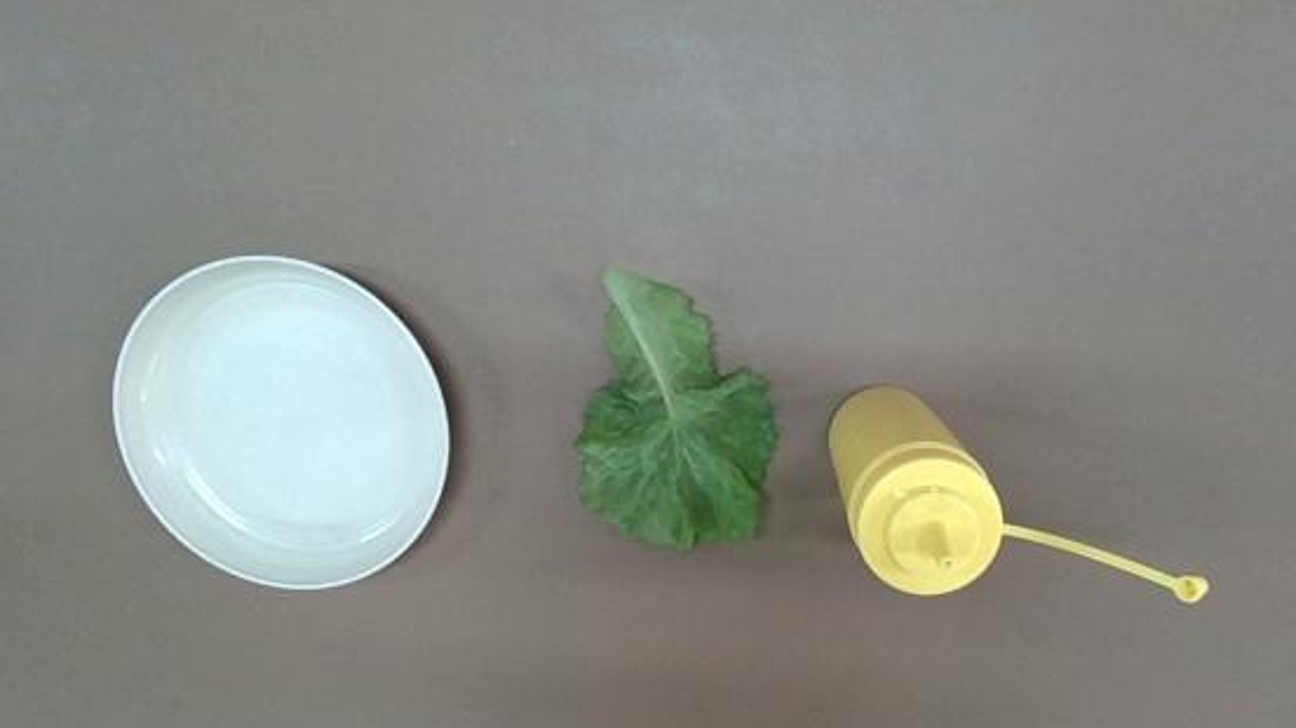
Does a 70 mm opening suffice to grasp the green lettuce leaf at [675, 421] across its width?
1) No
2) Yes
1

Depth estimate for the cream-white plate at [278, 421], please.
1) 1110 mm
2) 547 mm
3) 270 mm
2

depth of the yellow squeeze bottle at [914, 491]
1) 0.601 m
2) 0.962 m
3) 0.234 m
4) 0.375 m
4

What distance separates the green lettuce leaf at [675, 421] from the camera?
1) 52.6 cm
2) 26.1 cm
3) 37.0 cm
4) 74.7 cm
1

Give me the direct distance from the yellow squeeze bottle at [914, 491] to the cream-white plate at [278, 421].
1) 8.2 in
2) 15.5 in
2

